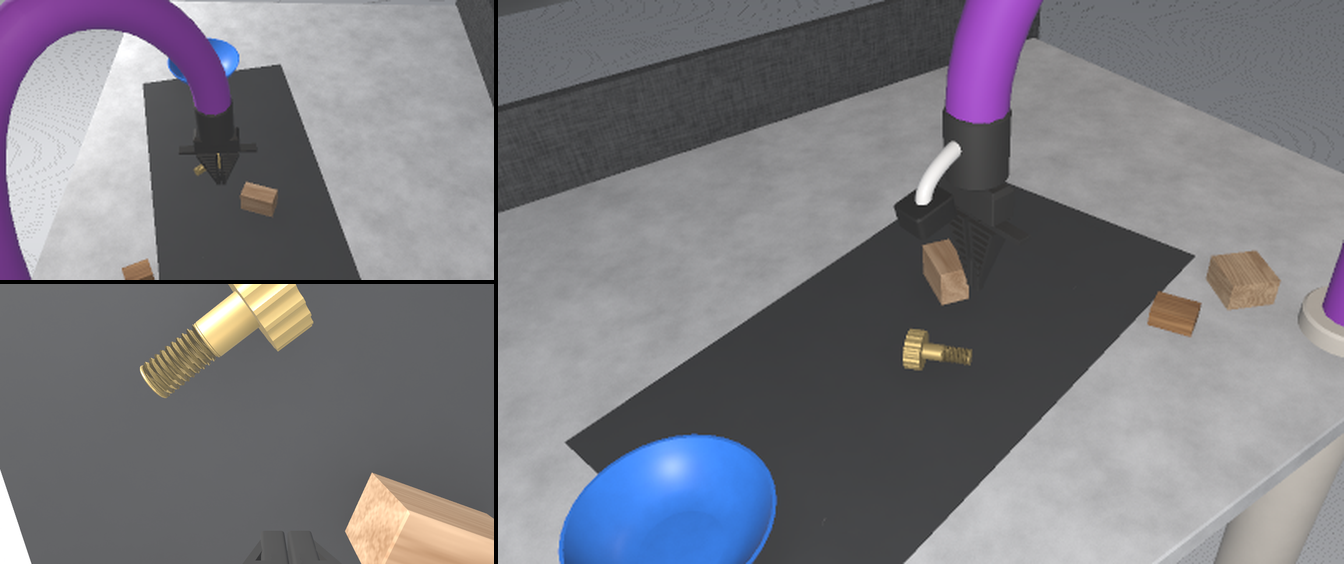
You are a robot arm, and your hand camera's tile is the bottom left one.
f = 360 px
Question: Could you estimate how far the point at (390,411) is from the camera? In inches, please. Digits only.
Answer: 6.3

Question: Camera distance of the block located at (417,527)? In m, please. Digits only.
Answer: 0.127

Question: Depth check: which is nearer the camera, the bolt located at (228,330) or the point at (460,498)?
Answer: bolt located at (228,330)

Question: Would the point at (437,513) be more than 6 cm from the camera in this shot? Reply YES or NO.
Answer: YES

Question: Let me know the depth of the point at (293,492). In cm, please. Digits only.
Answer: 16.9

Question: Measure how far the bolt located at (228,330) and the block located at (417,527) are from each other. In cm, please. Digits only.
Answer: 9.6

